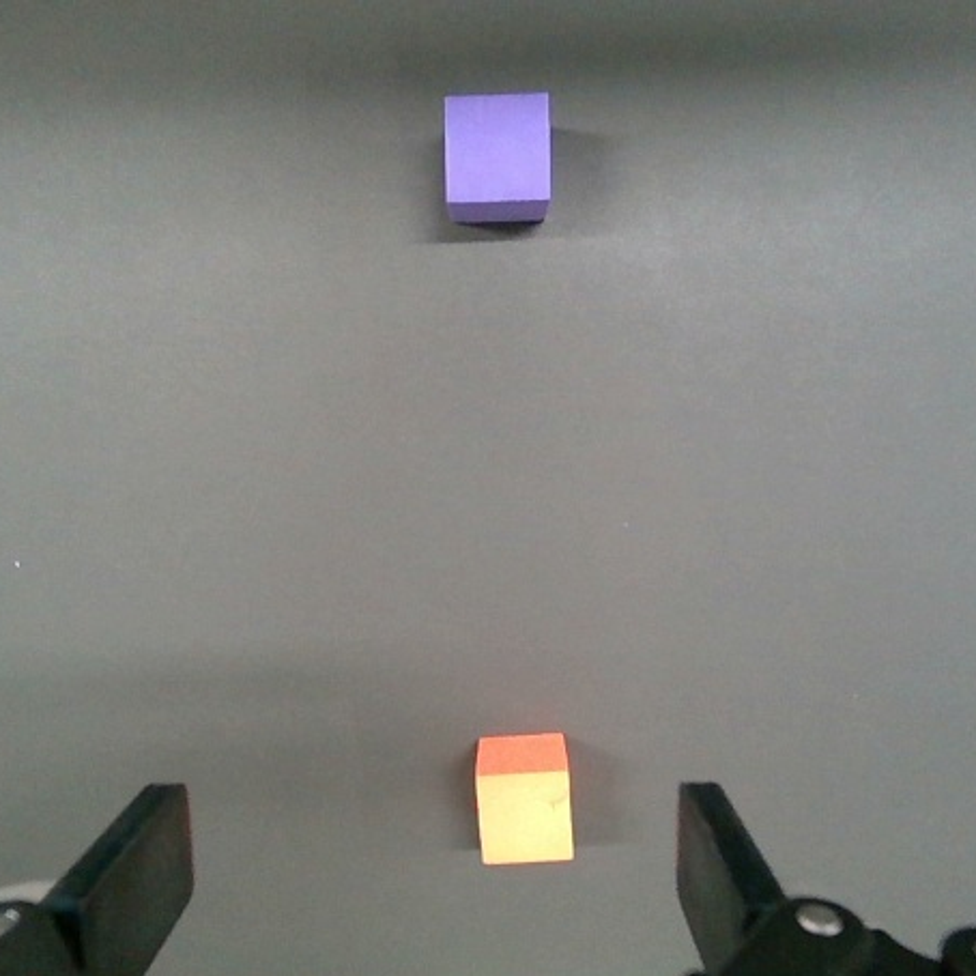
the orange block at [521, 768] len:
8 cm
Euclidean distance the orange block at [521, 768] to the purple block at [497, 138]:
39 cm
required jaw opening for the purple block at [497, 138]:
6 cm
